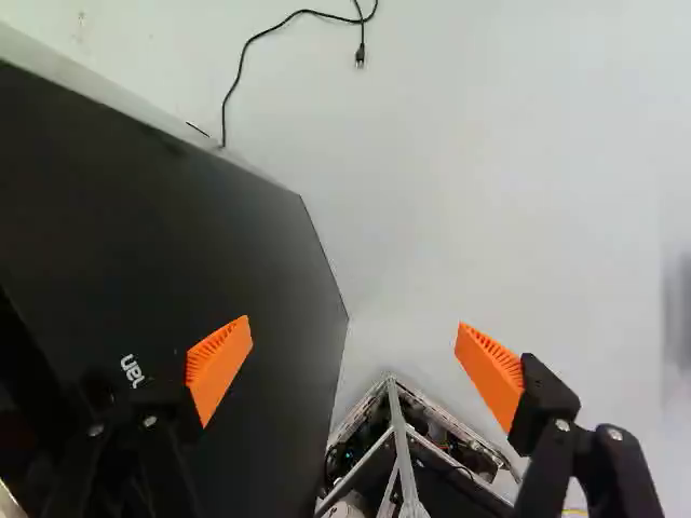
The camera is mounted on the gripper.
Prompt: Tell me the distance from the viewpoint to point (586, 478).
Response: Approximately 10.2 cm.

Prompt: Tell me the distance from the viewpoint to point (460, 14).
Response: Approximately 77.8 cm.

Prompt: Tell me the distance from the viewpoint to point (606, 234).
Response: Approximately 87.8 cm.

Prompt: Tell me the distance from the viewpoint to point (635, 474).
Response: Approximately 8.4 cm.

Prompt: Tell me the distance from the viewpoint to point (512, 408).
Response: Approximately 11.9 cm.

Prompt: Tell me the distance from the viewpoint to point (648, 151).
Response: Approximately 82.4 cm.

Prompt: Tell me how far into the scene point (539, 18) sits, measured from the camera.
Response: Maybe 76.8 cm.

